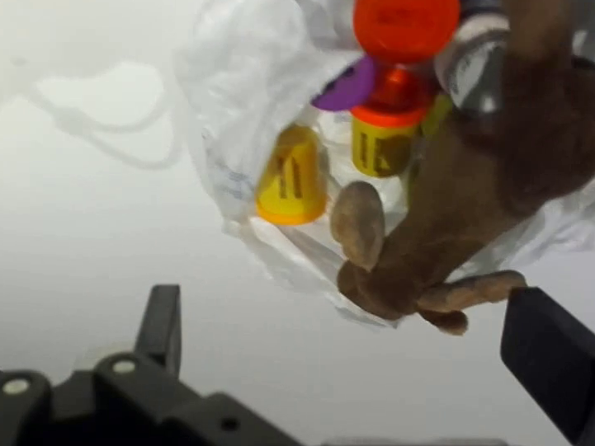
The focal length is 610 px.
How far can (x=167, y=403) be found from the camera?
9.8 centimetres

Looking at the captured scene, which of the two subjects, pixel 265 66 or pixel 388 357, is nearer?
pixel 265 66

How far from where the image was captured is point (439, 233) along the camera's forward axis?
320mm

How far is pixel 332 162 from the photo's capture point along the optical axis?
43.6 cm

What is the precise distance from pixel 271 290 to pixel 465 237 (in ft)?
0.88

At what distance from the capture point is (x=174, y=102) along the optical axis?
43.6 cm

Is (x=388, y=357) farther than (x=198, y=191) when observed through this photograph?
Yes

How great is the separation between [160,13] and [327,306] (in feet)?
0.98

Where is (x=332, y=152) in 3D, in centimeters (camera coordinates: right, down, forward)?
(2.4, -5.0, 43.1)

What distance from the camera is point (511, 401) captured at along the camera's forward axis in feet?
2.04

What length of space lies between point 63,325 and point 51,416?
0.56 metres

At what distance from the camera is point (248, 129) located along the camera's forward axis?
0.34 m

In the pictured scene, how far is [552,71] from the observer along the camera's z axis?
271 mm

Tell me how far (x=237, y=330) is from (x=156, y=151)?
216 millimetres

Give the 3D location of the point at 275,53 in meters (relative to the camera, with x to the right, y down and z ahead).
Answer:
(-0.012, -0.087, 0.311)

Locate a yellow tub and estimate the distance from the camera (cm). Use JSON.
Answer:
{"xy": [290, 178], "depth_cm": 41.3}

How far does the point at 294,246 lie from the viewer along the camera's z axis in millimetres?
441
